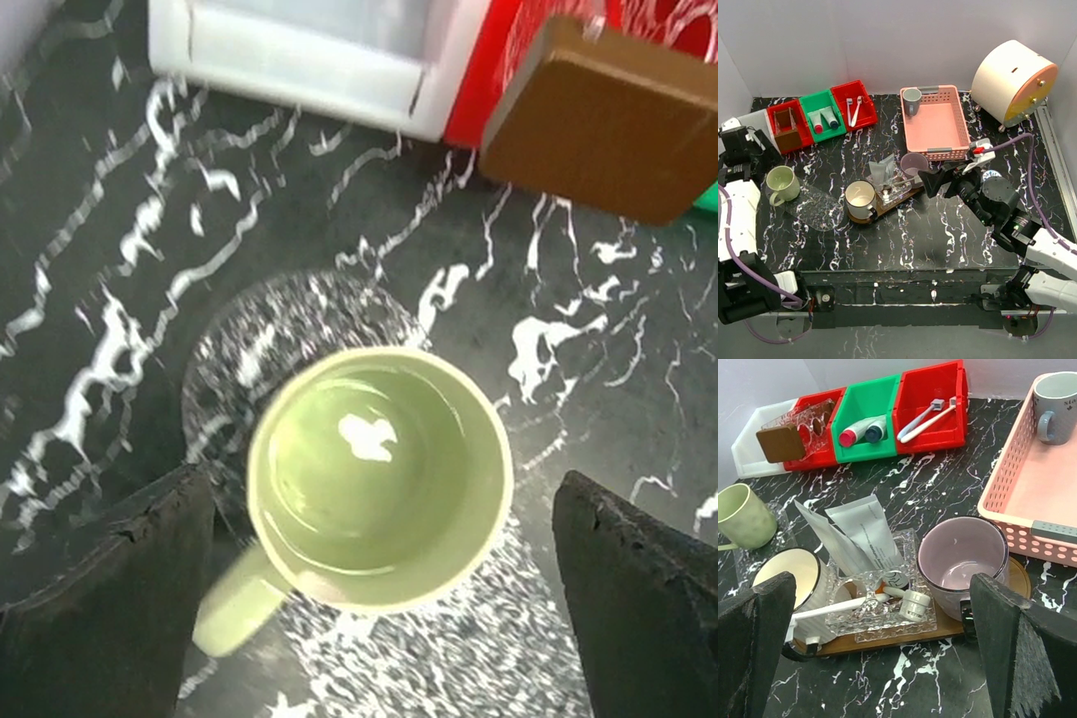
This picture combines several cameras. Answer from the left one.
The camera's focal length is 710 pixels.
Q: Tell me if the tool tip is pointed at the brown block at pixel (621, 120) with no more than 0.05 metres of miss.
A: Nope.
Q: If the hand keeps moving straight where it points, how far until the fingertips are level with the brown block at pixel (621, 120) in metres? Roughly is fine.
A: 0.13
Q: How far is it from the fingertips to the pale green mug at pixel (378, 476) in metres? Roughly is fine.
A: 0.13
